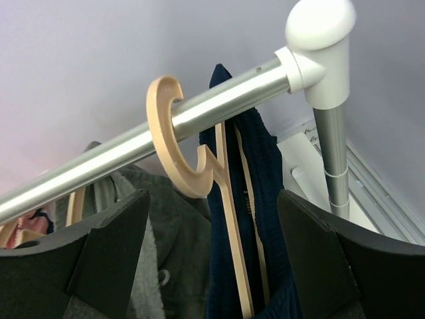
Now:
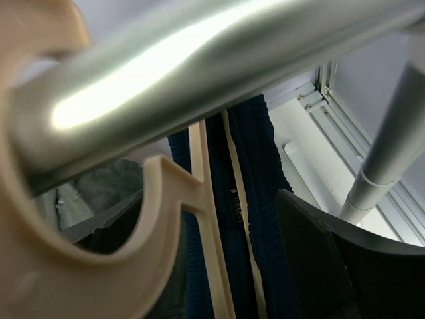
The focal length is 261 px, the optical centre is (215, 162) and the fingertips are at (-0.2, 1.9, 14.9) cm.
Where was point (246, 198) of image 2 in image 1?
[253, 194]
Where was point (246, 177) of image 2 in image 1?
[253, 178]
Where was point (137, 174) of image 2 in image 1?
[170, 187]
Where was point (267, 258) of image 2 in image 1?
[266, 232]
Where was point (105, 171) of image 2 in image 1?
[148, 183]
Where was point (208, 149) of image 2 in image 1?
[227, 156]
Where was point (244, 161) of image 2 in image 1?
[252, 167]
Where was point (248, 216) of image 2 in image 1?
[255, 207]
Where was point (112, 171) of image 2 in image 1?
[153, 183]
